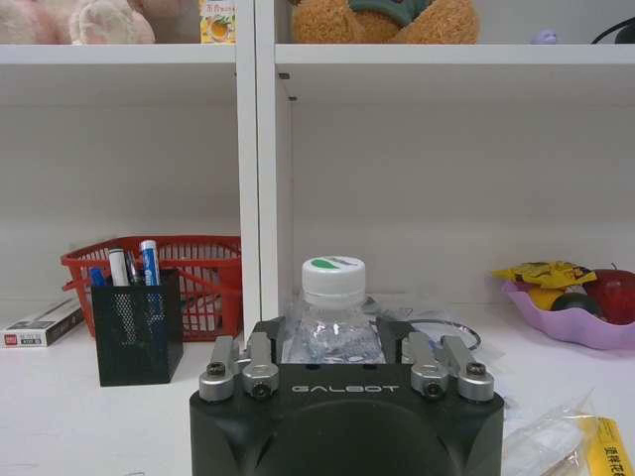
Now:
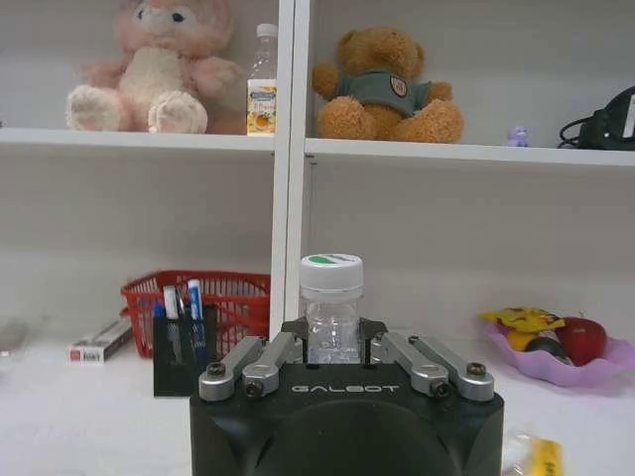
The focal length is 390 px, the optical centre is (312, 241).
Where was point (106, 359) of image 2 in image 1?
[51, 343]
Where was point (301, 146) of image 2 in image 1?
[270, 55]
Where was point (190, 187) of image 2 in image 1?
[148, 137]
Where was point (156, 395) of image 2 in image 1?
[103, 383]
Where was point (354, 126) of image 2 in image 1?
[339, 27]
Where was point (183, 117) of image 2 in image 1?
[114, 26]
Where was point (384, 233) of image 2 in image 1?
[380, 182]
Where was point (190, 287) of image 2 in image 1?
[143, 248]
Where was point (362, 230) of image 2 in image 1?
[354, 179]
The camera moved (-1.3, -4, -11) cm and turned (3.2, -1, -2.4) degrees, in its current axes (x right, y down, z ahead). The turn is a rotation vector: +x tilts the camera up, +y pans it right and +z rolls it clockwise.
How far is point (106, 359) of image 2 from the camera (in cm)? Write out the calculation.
Same point in image 1: (51, 343)
Lens distortion: small
Corrected for the turn = (51, 343) rotated by (-3.2, 1, 2.4) degrees = (52, 354)
Shift in x = 52 - 106 = -54 px
Pixels from centre = 52 - 312 = -260 px
Depth = (focal length · move right - pixels from centre · move ahead) / shift = (390 · (-1.3) - (-260) · (-11)) / (-54) = (-507 - 2860) / (-54) = -3367 / (-54) = 62.4 cm
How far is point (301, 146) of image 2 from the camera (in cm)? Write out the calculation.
Same point in image 1: (270, 55)
Lens distortion: small
Corrected for the turn = (270, 55) rotated by (-3.2, 1, 2.4) degrees = (285, 80)
Shift in y = 80 - 146 = -66 px
Pixels from centre = 80 - 241 = -161 px
Depth = (focal length · move down - pixels from centre · move ahead) / shift = (390 · (-4) - (-161) · (-11)) / (-66) = (-1560 - 1771) / (-66) = -3331 / (-66) = 50.5 cm
